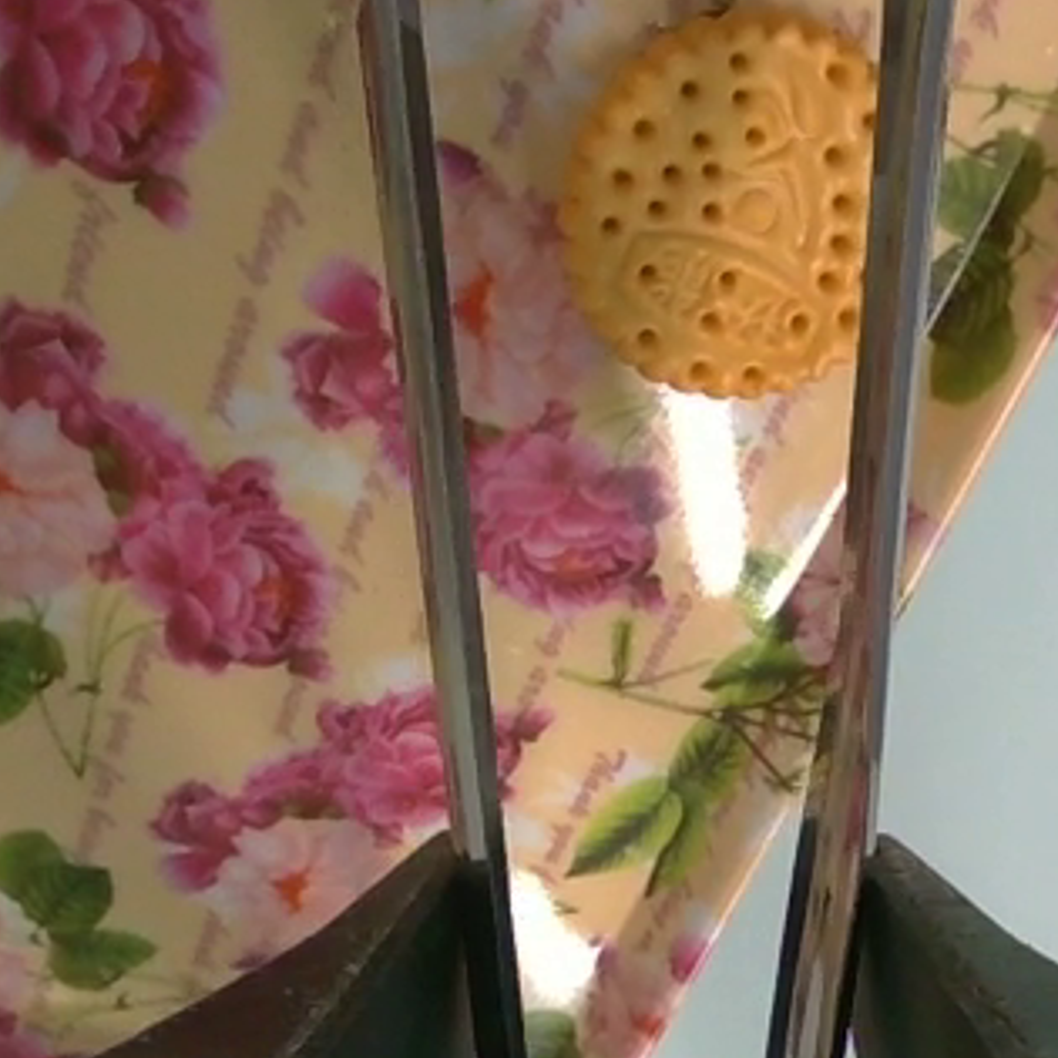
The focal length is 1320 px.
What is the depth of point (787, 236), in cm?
17.0
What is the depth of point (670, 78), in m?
0.158
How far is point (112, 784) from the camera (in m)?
0.212
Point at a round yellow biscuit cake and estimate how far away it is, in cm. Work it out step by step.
Location: (720, 196)
Endpoints: (694, 395), (731, 7)
Size in the image = √((731 − 694)² + (395 − 7)²) = 390 px
Physical size ≈ 4.7 cm
Distance = focal length × physical size / size in the image = 1320 × 4.7 / 390 = 15.9 cm
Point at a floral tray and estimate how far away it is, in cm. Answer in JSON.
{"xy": [21, 505], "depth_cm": 18.4}
